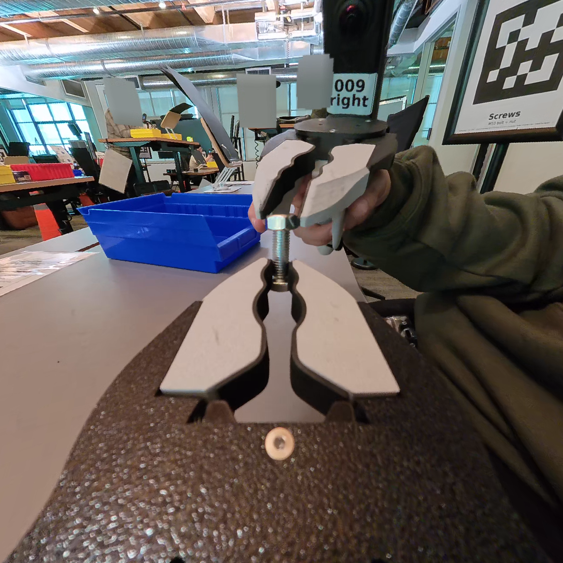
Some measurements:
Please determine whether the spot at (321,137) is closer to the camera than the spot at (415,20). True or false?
true
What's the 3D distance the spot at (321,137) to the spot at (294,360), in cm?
The distance from the spot at (321,137) to the spot at (294,360) is 17.6 cm.
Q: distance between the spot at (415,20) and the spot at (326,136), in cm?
The actual distance between the spot at (415,20) and the spot at (326,136) is close to 569.3 cm.
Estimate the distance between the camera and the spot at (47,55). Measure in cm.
The z-distance from the camera to the spot at (47,55) is 479.1 cm.
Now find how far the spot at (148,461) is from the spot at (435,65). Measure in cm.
In the real scene, the spot at (435,65) and the spot at (148,461) are separated by 598.7 cm, point to point.
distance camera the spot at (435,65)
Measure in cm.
The range from the camera to the spot at (435,65) is 398.1 cm.
